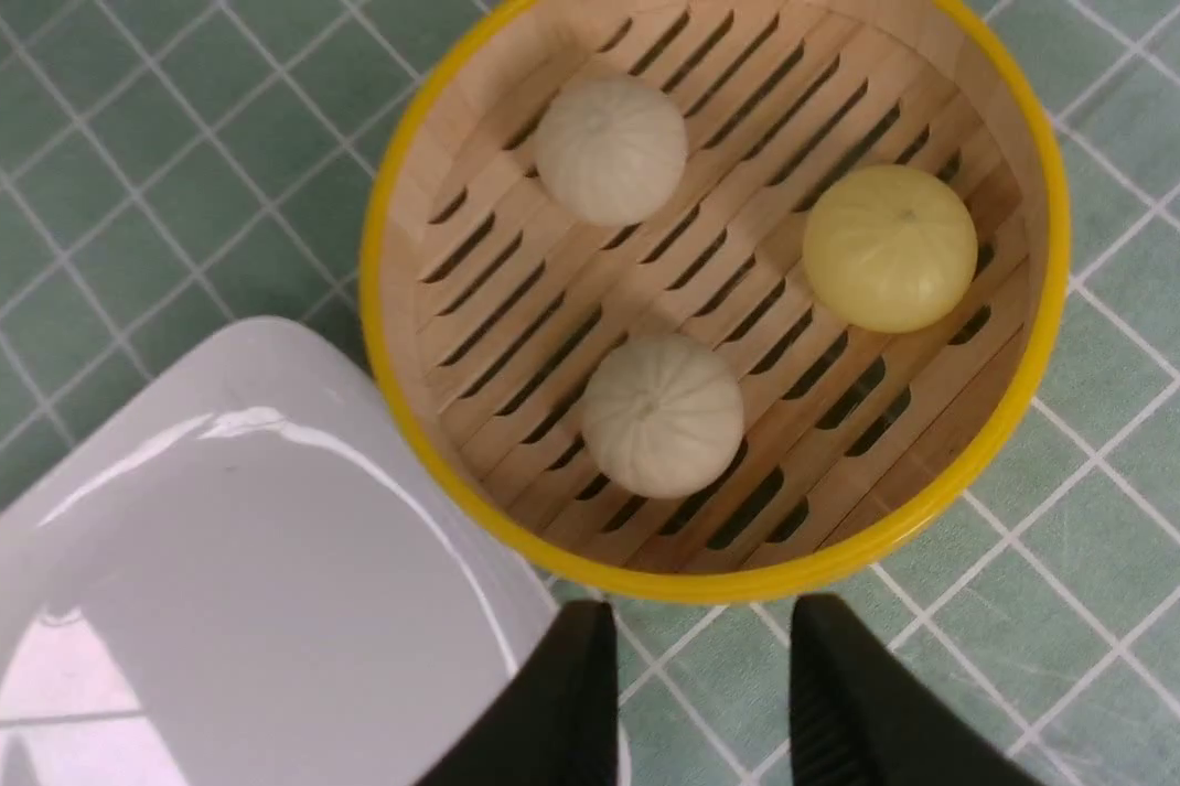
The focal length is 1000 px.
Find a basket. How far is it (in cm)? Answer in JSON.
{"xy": [819, 86], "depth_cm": 36.3}
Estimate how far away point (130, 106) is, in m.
0.439
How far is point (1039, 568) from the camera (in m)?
0.336
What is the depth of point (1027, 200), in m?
0.326
